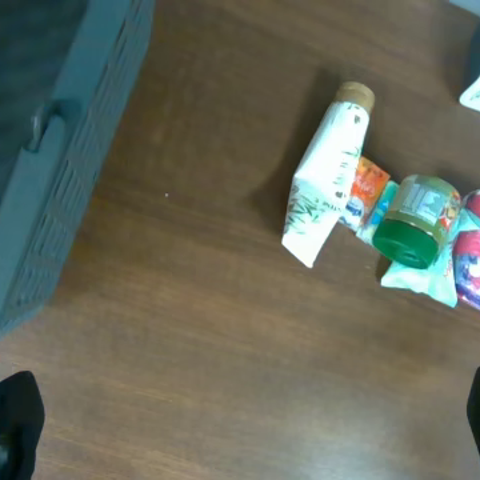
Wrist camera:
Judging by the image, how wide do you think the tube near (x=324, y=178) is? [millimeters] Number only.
62
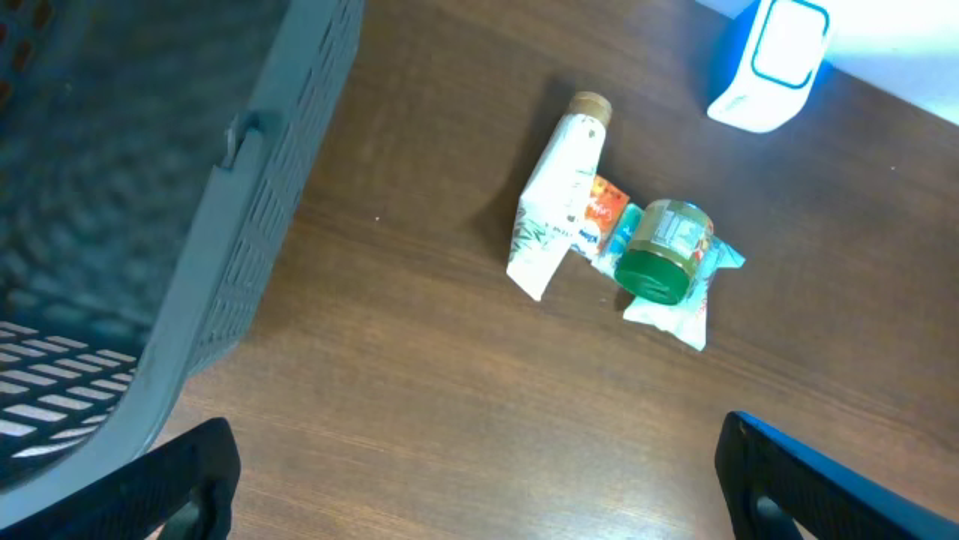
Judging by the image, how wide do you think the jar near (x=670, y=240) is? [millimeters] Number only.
64
